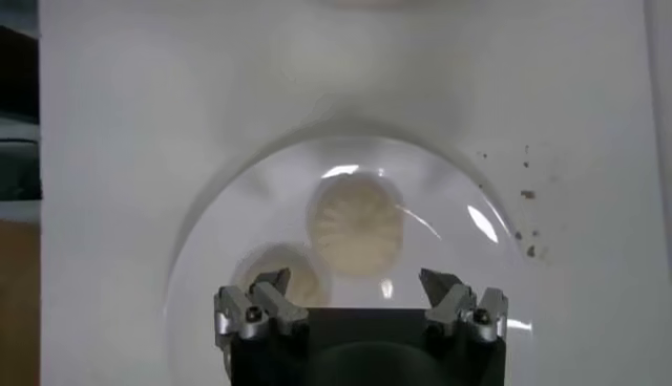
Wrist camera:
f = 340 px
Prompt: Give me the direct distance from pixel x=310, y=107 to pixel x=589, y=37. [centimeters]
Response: 29.3

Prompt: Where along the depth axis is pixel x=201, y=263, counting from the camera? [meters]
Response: 0.281

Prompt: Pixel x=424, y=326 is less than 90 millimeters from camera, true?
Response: no

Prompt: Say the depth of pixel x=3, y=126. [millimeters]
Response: 724

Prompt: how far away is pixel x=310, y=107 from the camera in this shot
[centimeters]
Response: 31.4

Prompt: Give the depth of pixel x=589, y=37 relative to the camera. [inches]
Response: 13.6

